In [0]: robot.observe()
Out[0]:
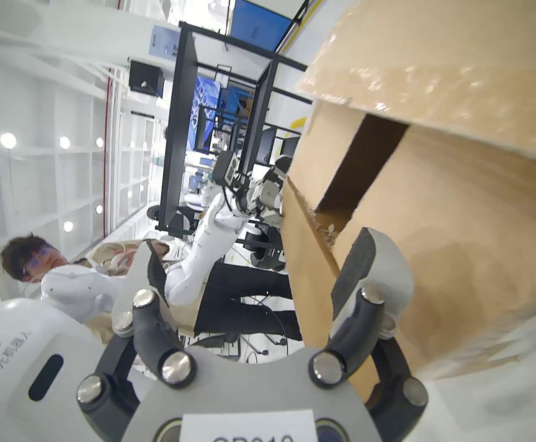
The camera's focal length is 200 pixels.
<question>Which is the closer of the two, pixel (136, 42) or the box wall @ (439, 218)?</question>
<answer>box wall @ (439, 218)</answer>
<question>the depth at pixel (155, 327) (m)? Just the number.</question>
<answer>0.070</answer>
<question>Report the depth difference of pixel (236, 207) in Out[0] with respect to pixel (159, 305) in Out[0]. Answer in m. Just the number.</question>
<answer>0.400</answer>
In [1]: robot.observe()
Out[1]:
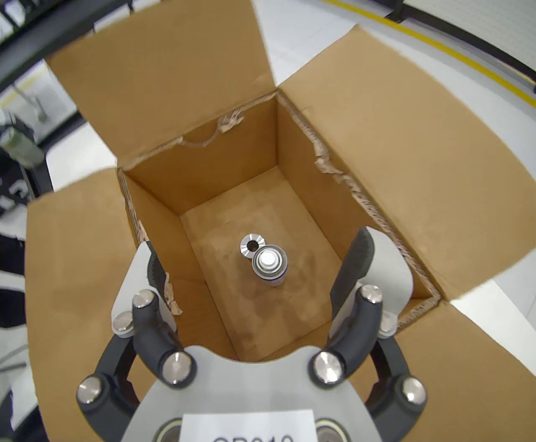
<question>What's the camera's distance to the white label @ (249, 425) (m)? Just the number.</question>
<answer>0.051</answer>
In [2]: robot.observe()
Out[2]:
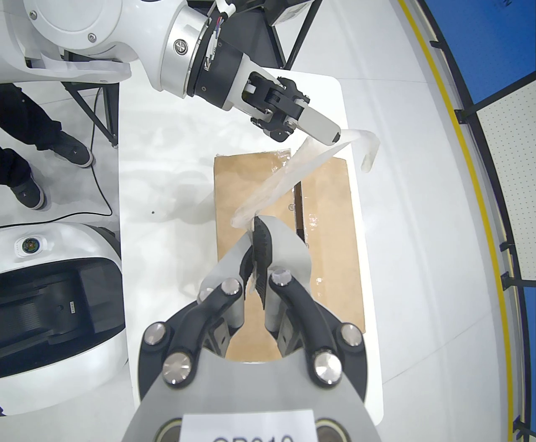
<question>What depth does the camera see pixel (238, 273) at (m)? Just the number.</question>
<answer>0.098</answer>
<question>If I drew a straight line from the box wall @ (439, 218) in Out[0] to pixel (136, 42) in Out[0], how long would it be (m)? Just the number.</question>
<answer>3.974</answer>
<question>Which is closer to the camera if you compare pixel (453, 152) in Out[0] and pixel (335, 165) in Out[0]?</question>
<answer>pixel (453, 152) in Out[0]</answer>
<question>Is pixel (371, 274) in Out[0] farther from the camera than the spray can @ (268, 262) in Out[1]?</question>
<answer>No</answer>
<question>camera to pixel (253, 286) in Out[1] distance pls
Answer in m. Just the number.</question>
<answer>0.336</answer>
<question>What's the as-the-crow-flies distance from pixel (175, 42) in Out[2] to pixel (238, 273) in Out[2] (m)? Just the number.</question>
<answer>0.193</answer>
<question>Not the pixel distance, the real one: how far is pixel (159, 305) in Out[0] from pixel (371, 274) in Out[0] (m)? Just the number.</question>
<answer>0.082</answer>
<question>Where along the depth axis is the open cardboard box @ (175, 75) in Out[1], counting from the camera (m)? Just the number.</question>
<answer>0.219</answer>
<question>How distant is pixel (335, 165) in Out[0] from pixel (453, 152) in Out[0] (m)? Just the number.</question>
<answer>0.131</answer>
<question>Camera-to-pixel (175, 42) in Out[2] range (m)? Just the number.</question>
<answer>0.157</answer>
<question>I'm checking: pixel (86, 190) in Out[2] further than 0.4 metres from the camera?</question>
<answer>Yes</answer>
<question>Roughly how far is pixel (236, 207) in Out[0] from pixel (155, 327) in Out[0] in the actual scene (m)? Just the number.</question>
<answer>0.416</answer>
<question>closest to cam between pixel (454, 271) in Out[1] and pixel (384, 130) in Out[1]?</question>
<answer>pixel (454, 271) in Out[1]</answer>
